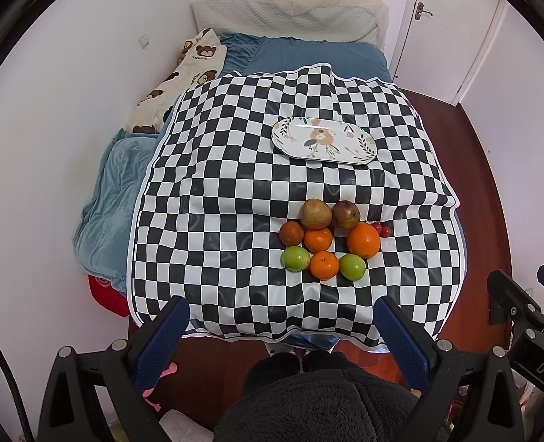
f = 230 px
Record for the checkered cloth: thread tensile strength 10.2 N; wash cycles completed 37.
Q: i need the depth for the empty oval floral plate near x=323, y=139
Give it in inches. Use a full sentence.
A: In this image, the depth of the empty oval floral plate near x=323, y=139 is roughly 22 inches.
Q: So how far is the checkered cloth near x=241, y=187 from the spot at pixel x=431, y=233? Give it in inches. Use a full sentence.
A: The vector from the checkered cloth near x=241, y=187 to the spot at pixel x=431, y=233 has a length of 19 inches.
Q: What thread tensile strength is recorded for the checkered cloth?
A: The recorded thread tensile strength is 10.2 N.
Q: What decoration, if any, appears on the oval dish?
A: The dish bears a floral design.
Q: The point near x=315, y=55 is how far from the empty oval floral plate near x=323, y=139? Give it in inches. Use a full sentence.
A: The real-world distance between the empty oval floral plate near x=323, y=139 and the point near x=315, y=55 is approximately 46 inches.
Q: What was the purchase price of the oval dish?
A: The photo cannot show its price.
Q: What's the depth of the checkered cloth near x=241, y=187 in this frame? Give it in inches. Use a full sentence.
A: The checkered cloth near x=241, y=187 has a depth from the camera of 19 inches.
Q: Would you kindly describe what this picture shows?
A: An overhead view shows a checkered cloth holding an oval plate and a cluster of round, fruit-like items, with bedding behind it and dark robotic or gripper parts in the foreground.
